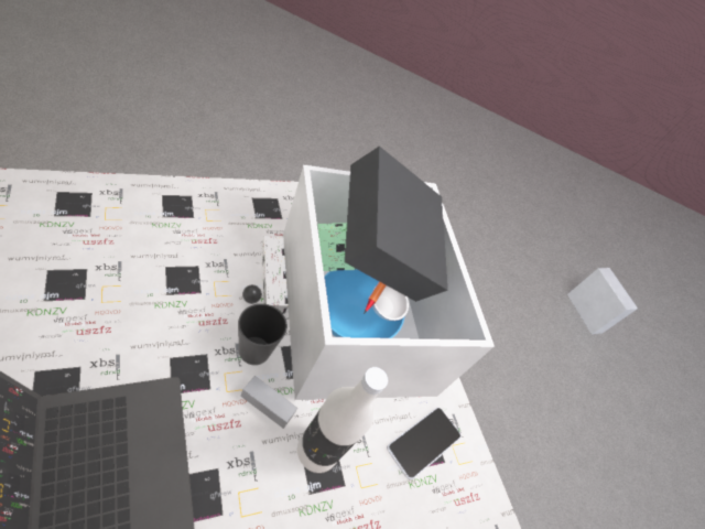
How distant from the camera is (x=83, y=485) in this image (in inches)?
26.33

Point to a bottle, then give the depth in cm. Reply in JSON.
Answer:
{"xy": [340, 422], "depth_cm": 64.5}

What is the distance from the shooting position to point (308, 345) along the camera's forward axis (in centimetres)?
78.7

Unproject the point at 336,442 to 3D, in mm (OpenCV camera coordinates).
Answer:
(-23, 259, 675)

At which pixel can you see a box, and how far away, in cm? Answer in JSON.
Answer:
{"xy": [274, 273], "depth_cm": 97.5}

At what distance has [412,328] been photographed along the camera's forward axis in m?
1.038

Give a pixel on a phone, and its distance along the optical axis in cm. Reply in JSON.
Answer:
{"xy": [423, 443], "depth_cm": 87.4}

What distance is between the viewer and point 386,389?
881mm

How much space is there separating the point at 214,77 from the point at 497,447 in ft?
7.441

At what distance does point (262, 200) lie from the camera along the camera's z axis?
1.142 meters

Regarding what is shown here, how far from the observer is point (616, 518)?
1.651 metres

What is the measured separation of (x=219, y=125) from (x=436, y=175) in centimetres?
118.5

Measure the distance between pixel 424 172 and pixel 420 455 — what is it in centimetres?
194.6

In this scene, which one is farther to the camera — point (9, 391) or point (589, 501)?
point (589, 501)

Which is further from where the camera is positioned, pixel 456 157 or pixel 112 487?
pixel 456 157

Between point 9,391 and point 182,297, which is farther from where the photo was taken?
point 182,297

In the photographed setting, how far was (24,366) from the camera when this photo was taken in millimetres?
752

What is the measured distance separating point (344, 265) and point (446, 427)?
0.381 meters

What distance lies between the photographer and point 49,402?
720 millimetres

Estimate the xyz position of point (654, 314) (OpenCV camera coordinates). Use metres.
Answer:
(1.591, 0.264, 2.436)

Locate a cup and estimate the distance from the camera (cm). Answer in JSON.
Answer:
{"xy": [260, 331], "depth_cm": 89.3}
